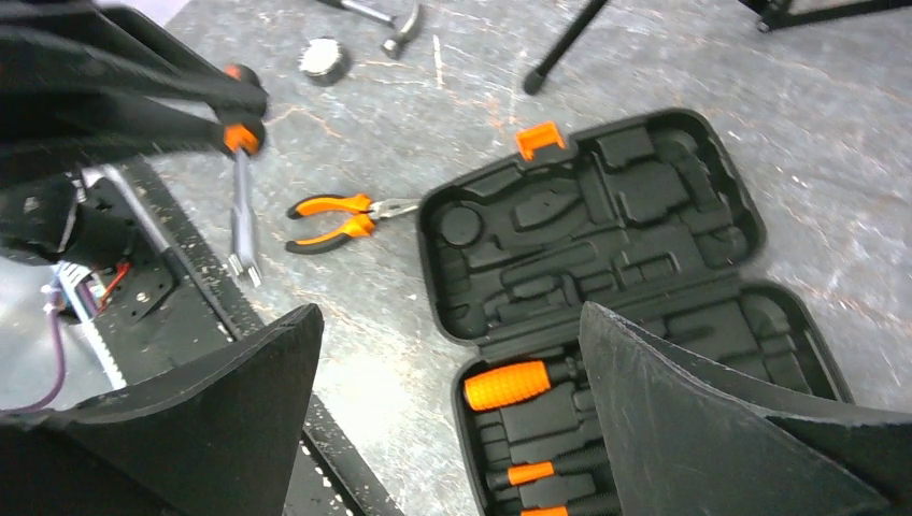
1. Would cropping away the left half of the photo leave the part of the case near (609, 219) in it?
yes
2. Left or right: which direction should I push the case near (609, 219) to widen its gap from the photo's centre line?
right
